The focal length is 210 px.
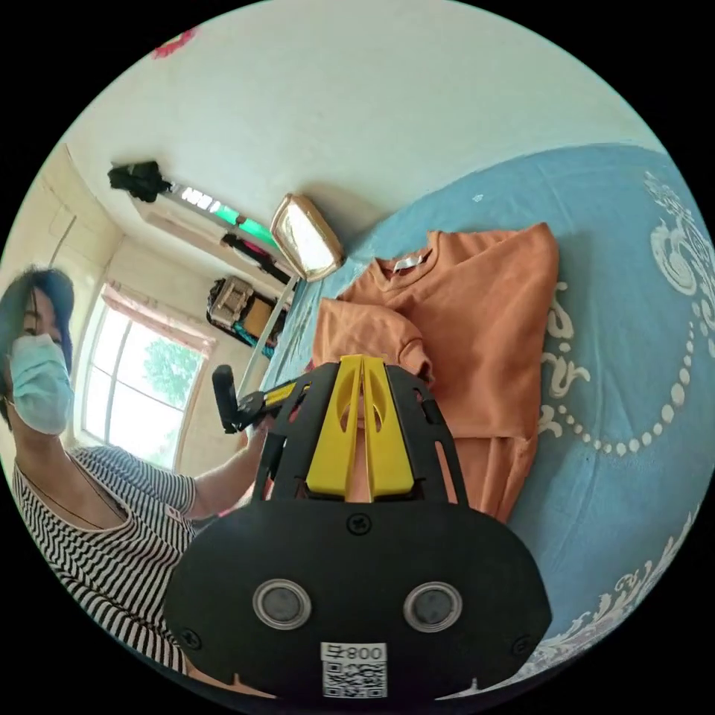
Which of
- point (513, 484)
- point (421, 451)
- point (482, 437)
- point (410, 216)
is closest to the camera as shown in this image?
point (421, 451)

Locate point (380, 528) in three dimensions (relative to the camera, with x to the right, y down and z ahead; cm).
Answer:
(0.5, 4.2, 4.3)

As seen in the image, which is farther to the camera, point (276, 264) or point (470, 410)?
point (276, 264)

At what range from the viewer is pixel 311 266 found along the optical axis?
1.101m

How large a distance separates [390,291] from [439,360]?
0.250m

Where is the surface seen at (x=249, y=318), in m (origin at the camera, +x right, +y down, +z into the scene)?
(-1.528, -0.619, 2.617)

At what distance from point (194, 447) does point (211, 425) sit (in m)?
0.571

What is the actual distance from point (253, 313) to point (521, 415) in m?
3.069

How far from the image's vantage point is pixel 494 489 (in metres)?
0.161

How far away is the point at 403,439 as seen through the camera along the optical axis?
7.4 cm

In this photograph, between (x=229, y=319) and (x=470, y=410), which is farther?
(x=229, y=319)

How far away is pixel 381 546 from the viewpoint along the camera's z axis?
39mm

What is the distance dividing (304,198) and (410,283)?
0.718 metres

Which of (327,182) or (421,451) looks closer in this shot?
(421,451)

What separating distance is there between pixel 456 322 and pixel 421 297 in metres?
0.096

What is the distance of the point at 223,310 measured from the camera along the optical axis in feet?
7.404

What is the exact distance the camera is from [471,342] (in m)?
0.265

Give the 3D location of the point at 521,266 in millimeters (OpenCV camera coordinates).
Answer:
(218, -130, 212)

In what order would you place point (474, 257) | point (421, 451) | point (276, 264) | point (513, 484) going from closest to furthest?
point (421, 451), point (513, 484), point (474, 257), point (276, 264)

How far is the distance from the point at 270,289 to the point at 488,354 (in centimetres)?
269.5

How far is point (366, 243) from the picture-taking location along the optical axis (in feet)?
2.497

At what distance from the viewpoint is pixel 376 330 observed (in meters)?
0.400

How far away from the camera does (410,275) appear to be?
1.448 feet
